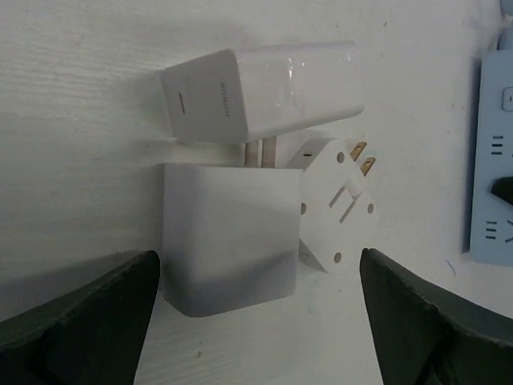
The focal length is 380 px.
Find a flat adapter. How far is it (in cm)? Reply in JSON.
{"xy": [338, 203], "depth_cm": 20.1}
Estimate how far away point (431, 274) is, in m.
0.307
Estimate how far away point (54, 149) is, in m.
0.129
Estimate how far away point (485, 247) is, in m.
0.317
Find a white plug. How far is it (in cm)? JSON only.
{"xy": [227, 237], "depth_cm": 14.0}
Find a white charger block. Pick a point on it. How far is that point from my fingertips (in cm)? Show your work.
Where the fingertips would meet: at (260, 254), depth: about 14.8 cm
White charger block: at (260, 91), depth: about 11.4 cm
Ahead = object depth - fingertip depth = 11.4 - 14.8 = -3.4 cm
Right of the fingertips: about 0.2 cm
Down from the fingertips: about -5.5 cm
Total distance = sqrt(ahead^2 + right^2 + down^2) = sqrt((-3.4)^2 + 0.2^2 + (-5.5)^2) = 6.5 cm
